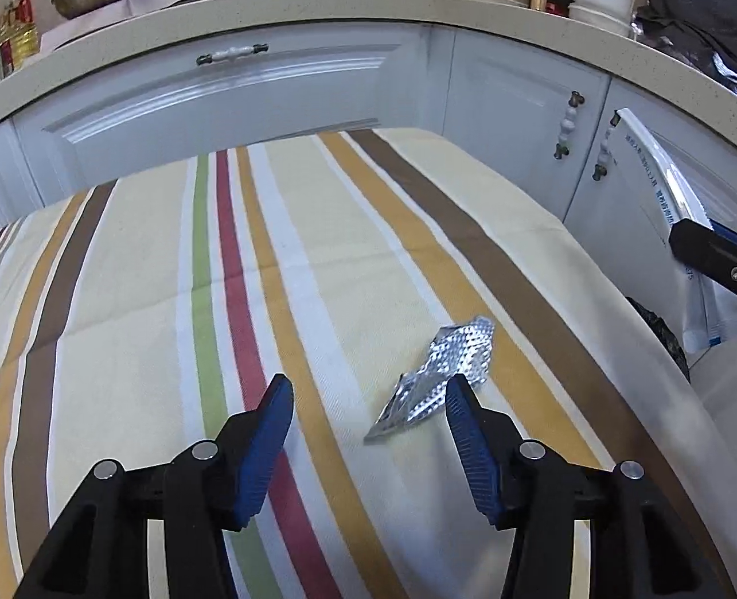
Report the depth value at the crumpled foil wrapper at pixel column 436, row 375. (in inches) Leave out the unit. 5.5
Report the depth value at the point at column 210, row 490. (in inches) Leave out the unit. 2.6
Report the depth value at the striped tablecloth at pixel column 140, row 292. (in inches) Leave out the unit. 7.2
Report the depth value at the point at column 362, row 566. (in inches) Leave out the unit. 3.9
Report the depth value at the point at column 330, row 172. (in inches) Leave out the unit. 11.2
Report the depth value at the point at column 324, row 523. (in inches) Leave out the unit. 4.3
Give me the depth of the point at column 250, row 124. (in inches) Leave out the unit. 21.2
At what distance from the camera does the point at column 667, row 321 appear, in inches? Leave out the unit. 16.1
